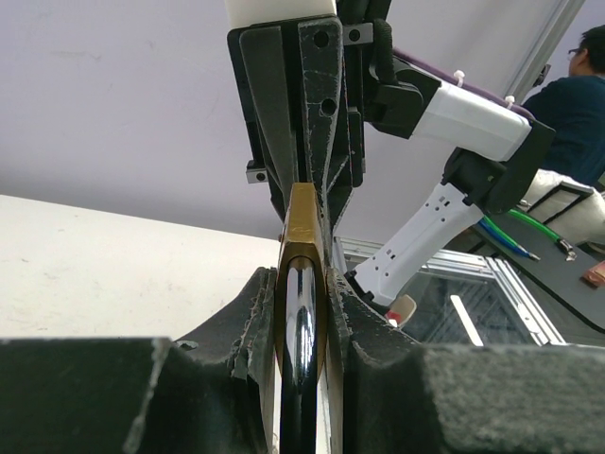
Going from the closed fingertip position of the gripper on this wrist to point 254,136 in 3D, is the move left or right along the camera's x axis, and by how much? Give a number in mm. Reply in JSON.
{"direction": "left", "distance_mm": 30}

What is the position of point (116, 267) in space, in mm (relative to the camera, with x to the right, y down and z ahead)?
(-329, 64, 650)

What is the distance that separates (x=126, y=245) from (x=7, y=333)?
233mm

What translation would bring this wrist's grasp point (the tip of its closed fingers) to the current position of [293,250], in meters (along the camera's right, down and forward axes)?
(-0.003, -0.013, -0.043)

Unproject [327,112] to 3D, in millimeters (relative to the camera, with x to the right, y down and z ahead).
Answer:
(13, -62, 192)

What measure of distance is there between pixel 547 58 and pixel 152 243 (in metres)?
0.795

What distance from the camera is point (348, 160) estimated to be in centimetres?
22.9

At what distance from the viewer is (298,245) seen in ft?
0.348

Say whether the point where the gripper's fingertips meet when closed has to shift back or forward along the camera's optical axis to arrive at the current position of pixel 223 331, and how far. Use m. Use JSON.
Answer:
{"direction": "back", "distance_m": 0.068}

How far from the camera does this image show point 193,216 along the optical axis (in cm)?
83.2

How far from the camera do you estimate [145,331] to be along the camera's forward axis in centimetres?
56.7

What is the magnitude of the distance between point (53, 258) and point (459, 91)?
0.666 meters

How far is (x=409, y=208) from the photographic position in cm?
86.6

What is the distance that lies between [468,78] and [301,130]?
1.981ft

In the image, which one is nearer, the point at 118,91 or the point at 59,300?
the point at 59,300

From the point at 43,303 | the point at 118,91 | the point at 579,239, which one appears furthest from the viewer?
the point at 579,239

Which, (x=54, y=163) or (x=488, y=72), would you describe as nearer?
(x=488, y=72)

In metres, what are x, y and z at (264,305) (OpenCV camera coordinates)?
(-0.010, 0.020, 0.100)

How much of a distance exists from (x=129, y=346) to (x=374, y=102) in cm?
28.9

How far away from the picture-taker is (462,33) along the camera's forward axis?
621mm

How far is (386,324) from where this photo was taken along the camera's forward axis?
87 mm

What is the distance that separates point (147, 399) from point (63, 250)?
0.740m

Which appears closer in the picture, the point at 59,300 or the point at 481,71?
the point at 59,300

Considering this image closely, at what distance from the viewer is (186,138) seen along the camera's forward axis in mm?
721

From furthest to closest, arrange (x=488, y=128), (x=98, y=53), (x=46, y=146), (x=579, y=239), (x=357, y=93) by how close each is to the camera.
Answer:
(x=579, y=239) → (x=46, y=146) → (x=98, y=53) → (x=488, y=128) → (x=357, y=93)

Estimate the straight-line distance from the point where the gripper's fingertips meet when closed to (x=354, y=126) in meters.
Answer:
0.113

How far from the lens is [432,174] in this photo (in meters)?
0.811
